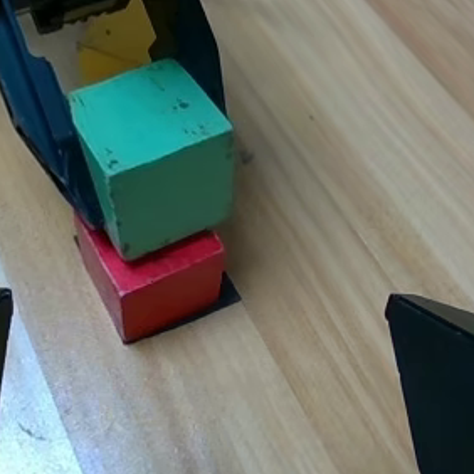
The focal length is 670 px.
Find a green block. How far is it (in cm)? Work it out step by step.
Position in the image: (155, 135)
Endpoints: (133, 71), (187, 235)
Size in pixels = sqrt((187 - 133)**2 + (235 - 71)**2) = 173 px
True size ~ 5.5 cm
Depth = focal length * true size / size in pixels = 670 * 5.5 / 173 = 21.3 cm
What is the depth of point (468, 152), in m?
0.287
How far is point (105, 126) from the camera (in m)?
0.199
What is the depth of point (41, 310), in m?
0.254
